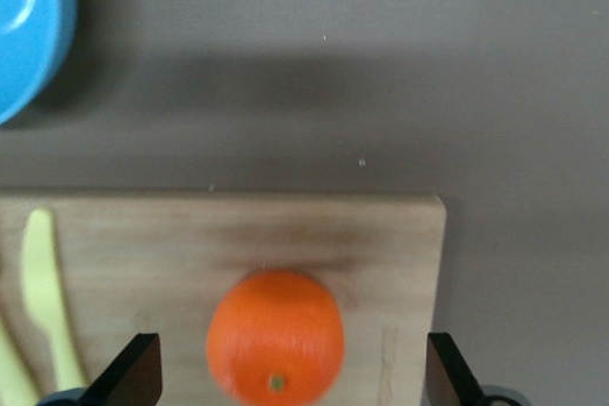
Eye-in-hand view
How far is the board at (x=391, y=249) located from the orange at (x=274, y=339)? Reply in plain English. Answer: 0.08 m
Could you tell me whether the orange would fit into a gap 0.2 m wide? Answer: yes
